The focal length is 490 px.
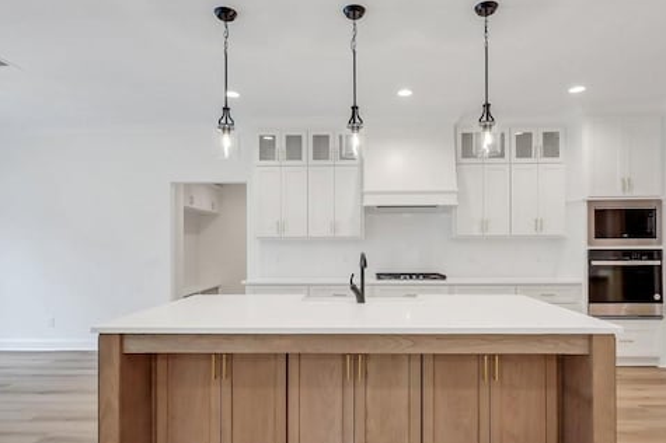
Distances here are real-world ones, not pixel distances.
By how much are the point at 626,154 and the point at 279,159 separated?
361 cm

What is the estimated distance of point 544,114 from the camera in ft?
16.9

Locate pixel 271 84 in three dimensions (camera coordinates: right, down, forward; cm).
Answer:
(-53, -117, 431)

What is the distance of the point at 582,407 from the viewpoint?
216 centimetres

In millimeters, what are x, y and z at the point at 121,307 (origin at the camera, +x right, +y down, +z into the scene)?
(-2465, 1014, 5784)

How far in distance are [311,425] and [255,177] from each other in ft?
11.2

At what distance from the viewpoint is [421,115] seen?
5141mm

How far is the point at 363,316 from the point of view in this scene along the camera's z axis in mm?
2434

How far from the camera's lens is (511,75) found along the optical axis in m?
3.97

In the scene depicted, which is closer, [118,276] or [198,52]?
[198,52]

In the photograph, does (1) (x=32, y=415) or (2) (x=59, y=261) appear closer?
(1) (x=32, y=415)

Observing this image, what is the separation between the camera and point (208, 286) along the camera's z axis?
720 cm

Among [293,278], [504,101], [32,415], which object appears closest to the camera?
[32,415]

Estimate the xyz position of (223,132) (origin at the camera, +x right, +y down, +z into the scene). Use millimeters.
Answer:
(-624, -508, 2867)

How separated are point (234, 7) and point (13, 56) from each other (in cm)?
195

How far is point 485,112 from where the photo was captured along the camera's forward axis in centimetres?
275

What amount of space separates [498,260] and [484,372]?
131 inches

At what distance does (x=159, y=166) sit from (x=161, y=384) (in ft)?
12.4

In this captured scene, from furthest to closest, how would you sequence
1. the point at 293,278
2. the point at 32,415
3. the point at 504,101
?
the point at 293,278 → the point at 504,101 → the point at 32,415

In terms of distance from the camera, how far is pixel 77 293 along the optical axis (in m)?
5.84

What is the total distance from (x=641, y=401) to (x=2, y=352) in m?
6.56

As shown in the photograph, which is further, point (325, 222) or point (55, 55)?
point (325, 222)

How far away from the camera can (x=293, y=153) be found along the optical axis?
17.8 ft
